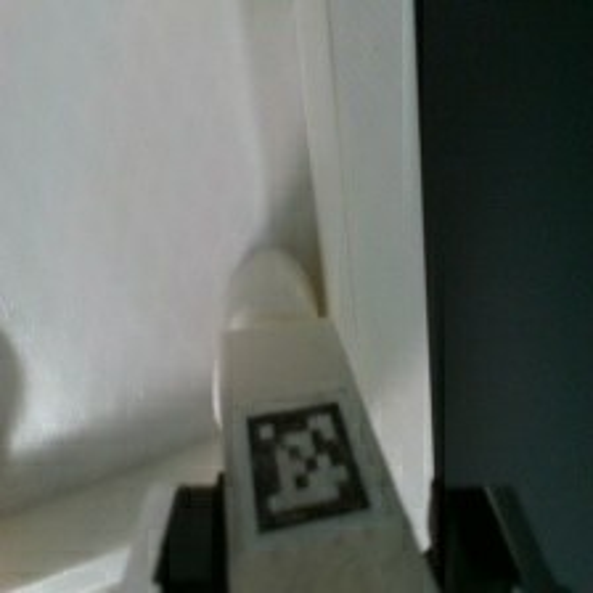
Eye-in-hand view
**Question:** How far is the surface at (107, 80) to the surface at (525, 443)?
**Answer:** 0.166 m

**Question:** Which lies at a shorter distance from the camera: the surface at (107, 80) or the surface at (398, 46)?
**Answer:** The surface at (398, 46)

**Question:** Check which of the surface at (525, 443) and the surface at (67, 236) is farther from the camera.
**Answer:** The surface at (525, 443)

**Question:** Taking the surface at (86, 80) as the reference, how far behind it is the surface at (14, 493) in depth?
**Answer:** 0.025 m

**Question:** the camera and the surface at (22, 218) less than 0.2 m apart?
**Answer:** Yep

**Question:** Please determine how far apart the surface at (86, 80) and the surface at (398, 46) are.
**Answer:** 0.088 m

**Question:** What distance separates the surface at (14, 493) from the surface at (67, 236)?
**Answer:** 0.059 m

